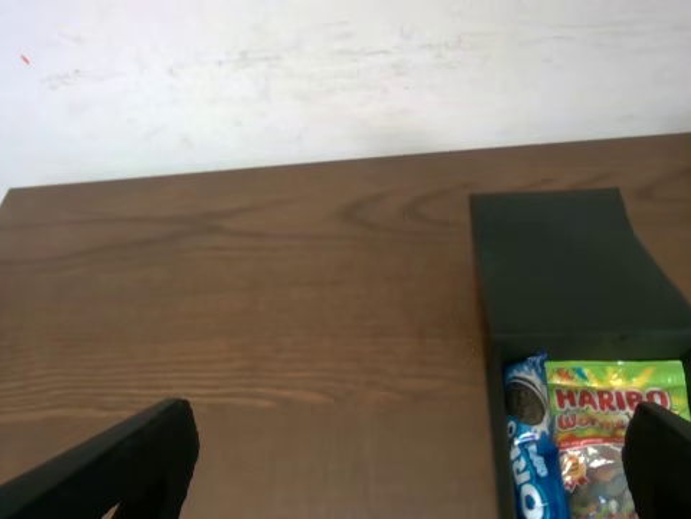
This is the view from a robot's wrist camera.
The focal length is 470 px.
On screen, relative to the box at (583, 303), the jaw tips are lower.
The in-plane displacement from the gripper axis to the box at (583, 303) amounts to 18.0 cm to the right and 17.5 cm down.
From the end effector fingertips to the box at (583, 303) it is 41.9 cm.
